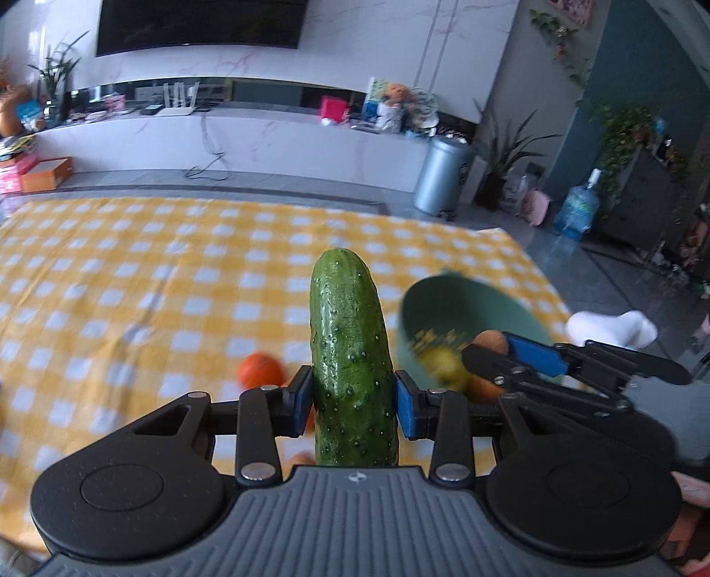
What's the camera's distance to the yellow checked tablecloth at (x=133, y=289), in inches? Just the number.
13.9
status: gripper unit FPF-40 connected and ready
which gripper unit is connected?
FPF-40
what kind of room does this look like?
a living room
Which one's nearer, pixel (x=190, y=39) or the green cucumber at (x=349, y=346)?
green cucumber at (x=349, y=346)
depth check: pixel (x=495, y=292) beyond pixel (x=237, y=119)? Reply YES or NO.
NO
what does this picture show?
a gripper holding a cucumber above a checked tablecloth, with a bowl and another gripper nearby in a living room.
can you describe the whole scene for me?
a gripper is holding a green cucumber upright over a table with a yellow and white checked cloth. there's a green bowl with some things in it and a round red-orange item on the cloth, and a second gripper is reaching in from the right. in the background there's a tv on a pale marbled wall, a long ledge with odds and ends on it, and some plants.
